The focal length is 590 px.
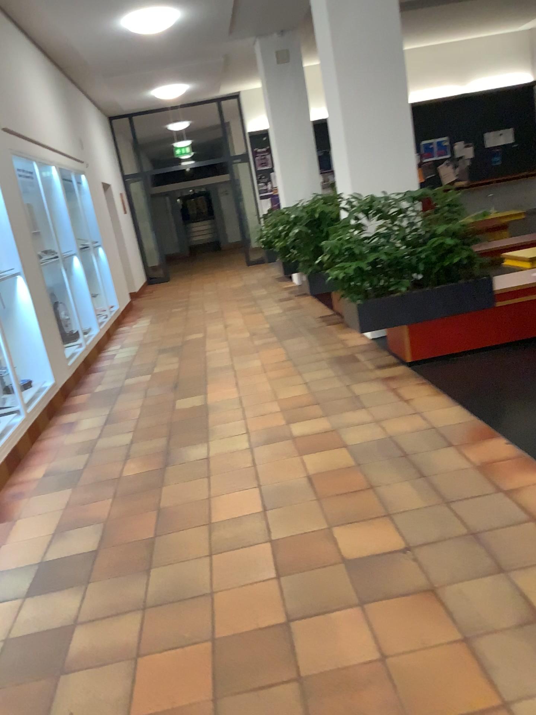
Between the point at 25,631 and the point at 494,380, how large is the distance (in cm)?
294

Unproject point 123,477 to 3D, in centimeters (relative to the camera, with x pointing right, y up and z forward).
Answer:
(-81, -72, 334)

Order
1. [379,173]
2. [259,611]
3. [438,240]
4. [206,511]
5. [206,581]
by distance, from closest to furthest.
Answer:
[259,611]
[206,581]
[206,511]
[438,240]
[379,173]

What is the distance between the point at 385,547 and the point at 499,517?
18.6 inches

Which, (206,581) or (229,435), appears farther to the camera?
(229,435)

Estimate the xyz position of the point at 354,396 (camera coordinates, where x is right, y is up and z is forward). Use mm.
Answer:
(577, -308, 3906)

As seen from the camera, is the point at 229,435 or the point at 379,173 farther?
the point at 379,173

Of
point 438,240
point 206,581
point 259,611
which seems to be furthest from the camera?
point 438,240

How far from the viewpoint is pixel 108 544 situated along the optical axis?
2.65 m

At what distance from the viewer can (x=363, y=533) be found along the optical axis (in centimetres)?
238

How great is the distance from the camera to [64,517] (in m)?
3.00

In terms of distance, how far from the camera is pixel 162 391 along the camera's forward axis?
4836 millimetres

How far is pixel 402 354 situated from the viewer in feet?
14.2

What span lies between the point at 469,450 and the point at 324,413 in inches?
41.0

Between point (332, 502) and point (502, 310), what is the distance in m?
2.30

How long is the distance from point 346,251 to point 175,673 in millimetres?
3124

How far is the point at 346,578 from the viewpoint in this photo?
2133 mm

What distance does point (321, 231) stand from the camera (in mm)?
4664

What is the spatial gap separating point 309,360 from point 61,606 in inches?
116

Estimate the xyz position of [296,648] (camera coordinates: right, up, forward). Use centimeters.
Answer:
(9, -93, 185)

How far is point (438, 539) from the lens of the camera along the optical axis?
7.39 ft

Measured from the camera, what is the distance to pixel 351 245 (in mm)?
4254
